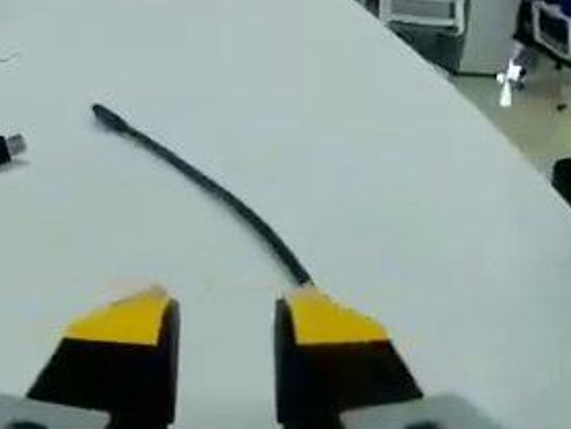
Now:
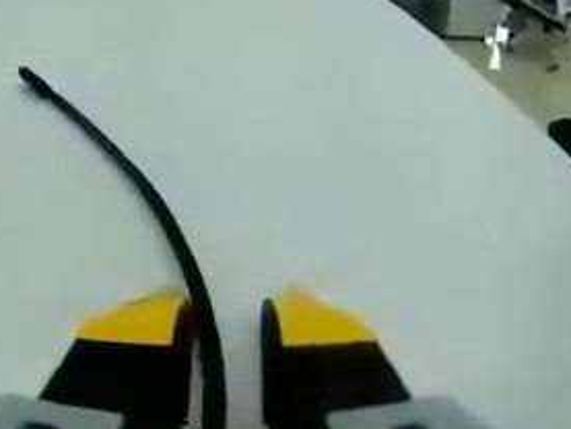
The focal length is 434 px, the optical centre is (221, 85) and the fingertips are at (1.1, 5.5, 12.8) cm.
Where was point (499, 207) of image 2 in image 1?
[504, 237]
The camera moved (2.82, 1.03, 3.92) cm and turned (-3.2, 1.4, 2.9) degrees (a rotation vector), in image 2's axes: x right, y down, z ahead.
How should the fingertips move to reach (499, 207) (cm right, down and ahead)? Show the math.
In image 1: (504, 237)
Lens distortion: too large to triangulate
Estimated depth ≈ 15.8 cm
Right of the camera ≈ 12.3 cm
Down from the camera ≈ 5.4 cm
Offset = (right, down, depth) − fingertips = (12.3, 5.4, 15.8) − (1.1, 5.5, 12.8) = (11.2, -0.1, 3.0) cm
If I closed now, would that point be between the fingertips? no
